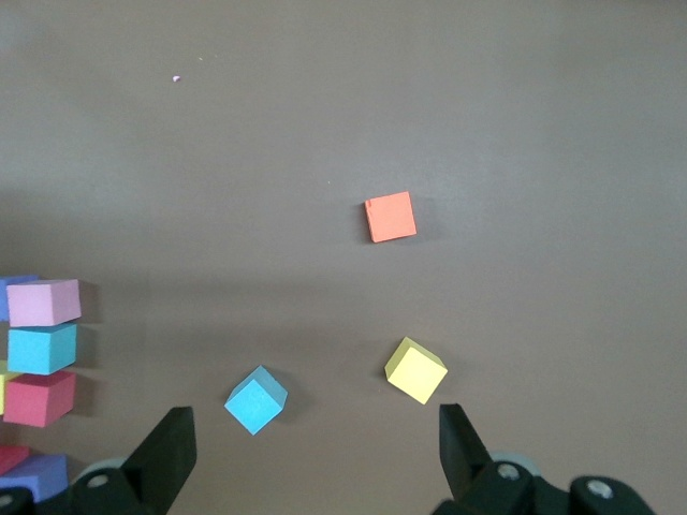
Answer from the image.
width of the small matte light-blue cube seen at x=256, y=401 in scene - 8 cm.
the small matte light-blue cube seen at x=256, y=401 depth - 59 cm.
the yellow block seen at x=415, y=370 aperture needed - 8 cm.
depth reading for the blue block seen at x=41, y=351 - 58 cm.
